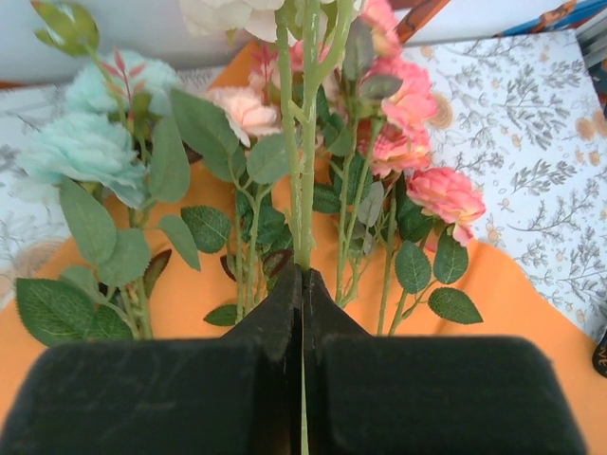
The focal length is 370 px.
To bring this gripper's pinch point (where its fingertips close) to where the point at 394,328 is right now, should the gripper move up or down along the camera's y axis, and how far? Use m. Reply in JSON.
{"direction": "down", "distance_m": 0.061}

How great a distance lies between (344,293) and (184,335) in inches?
4.89

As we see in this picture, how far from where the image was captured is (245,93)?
0.806 feet

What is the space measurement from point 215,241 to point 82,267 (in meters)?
0.08

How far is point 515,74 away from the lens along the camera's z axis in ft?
1.39

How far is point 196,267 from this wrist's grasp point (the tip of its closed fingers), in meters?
0.09

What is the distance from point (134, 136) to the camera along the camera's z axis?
0.23 meters

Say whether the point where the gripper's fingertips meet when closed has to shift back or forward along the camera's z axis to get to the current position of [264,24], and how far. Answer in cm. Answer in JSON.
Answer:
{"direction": "back", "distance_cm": 3.0}

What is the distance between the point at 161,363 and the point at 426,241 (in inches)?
12.18

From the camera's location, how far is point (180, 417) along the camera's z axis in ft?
0.10

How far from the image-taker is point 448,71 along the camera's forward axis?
0.39 m

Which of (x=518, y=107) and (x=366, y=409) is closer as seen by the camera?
(x=366, y=409)

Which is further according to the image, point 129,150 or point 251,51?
point 251,51

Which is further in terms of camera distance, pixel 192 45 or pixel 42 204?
pixel 192 45

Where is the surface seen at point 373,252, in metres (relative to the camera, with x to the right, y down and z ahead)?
(0.062, 0.021, 0.313)

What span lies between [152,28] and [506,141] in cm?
36.2

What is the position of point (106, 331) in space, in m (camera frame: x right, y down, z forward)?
(-0.121, 0.065, 0.231)

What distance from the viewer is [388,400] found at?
30 millimetres

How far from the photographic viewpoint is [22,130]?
250mm

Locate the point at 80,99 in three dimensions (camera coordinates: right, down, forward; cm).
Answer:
(-13.3, -7.8, 22.2)

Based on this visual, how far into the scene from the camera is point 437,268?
11.54 inches

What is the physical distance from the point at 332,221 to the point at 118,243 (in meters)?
0.16

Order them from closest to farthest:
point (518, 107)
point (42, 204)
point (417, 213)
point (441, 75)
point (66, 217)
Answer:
point (66, 217) < point (42, 204) < point (417, 213) < point (441, 75) < point (518, 107)

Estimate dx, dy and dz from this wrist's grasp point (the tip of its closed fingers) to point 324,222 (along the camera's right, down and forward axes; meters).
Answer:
(0.019, -0.024, 0.159)

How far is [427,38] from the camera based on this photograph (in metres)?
0.39

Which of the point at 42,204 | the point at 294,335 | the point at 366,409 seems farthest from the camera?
the point at 42,204

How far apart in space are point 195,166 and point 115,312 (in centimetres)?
11.6
